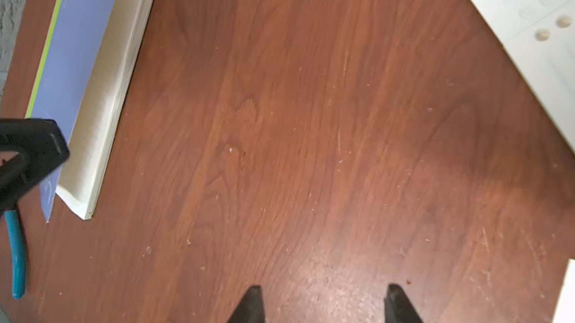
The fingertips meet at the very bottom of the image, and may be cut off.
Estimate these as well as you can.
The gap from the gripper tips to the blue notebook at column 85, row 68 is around 318 millimeters.
